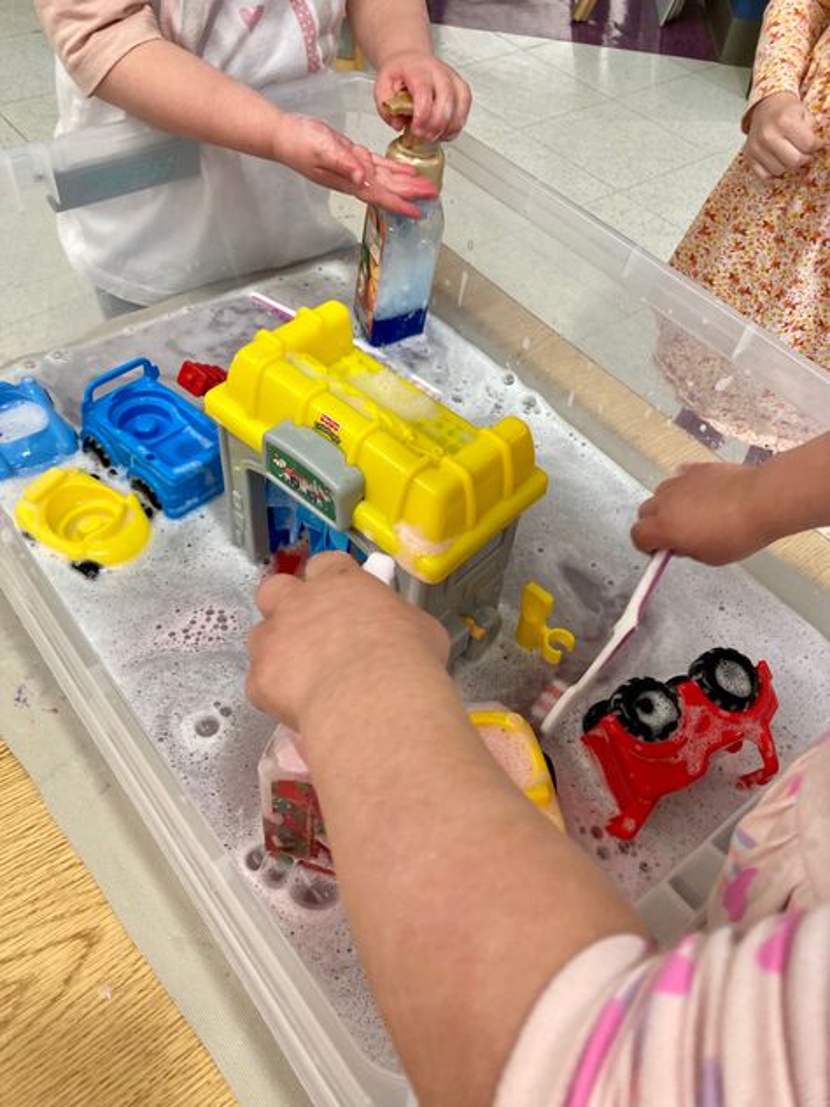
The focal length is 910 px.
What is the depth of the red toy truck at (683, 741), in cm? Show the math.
Opposite edges: (598, 768), (778, 700)
Real size ≈ 11.3 cm
Size in pixels = √((778 - 598)² + (768 - 700)²) = 192 px
Depth = focal length · real size / size in pixels = 910 · 11.3 / 192 = 53.6 cm
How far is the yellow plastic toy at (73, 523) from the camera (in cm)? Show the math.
Opposite edges: (23, 490), (145, 548)
Real size ≈ 9.5 cm
Size in pixels = √((145 - 23)² + (548 - 490)²) = 135 px
Depth = focal length · real size / size in pixels = 910 · 9.5 / 135 = 64.0 cm
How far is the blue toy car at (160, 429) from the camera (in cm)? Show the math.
Opposite edges: (93, 379), (218, 496)
Real size ≈ 12.7 cm
Size in pixels = √((218 - 93)² + (496 - 379)²) = 171 px
Depth = focal length · real size / size in pixels = 910 · 12.7 / 171 = 67.6 cm
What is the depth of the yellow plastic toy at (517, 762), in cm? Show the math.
Opposite edges: (482, 705), (565, 828)
Real size ≈ 8.0 cm
Size in pixels = √((565 - 482)² + (828 - 705)²) = 148 px
Depth = focal length · real size / size in pixels = 910 · 8.0 / 148 = 49.2 cm
